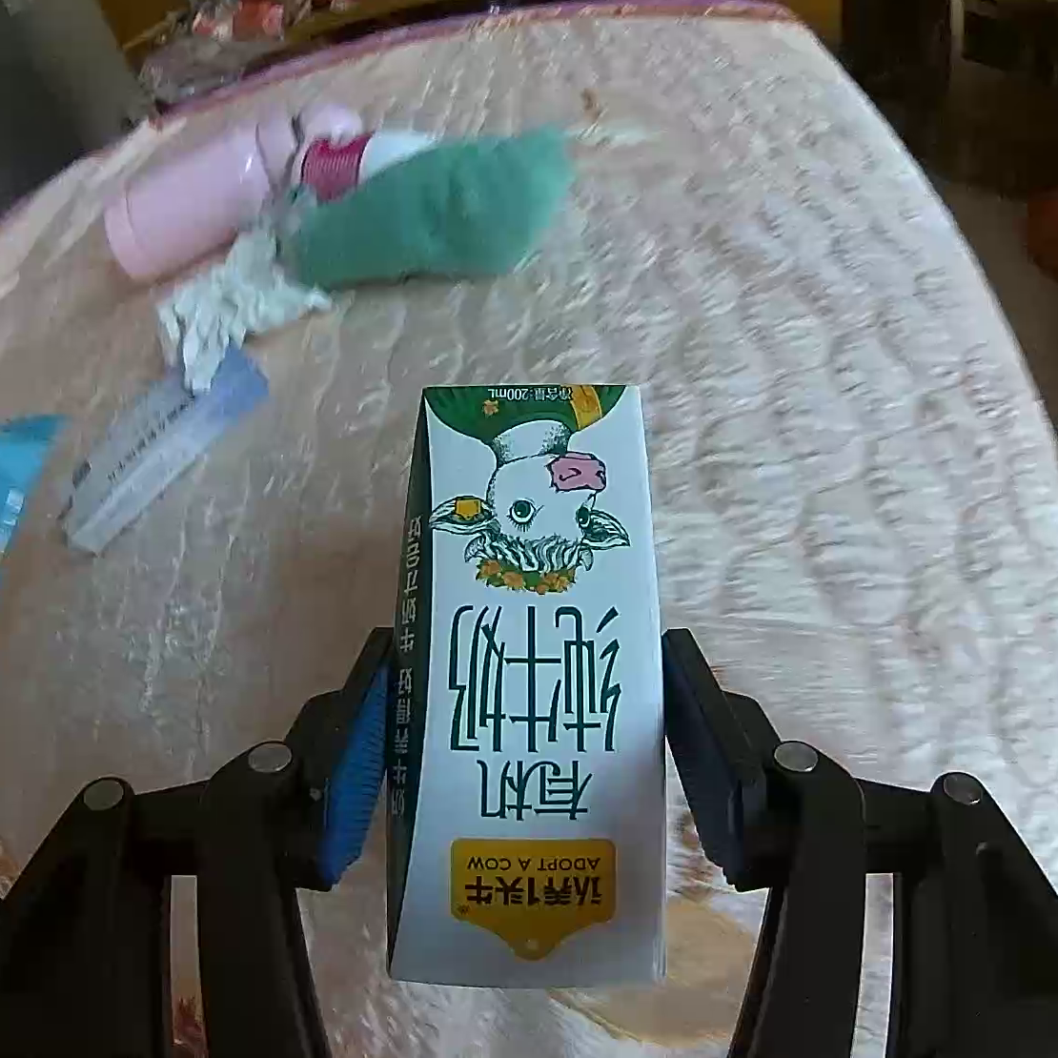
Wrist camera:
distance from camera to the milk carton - 93 millimeters
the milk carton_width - 45 millimeters
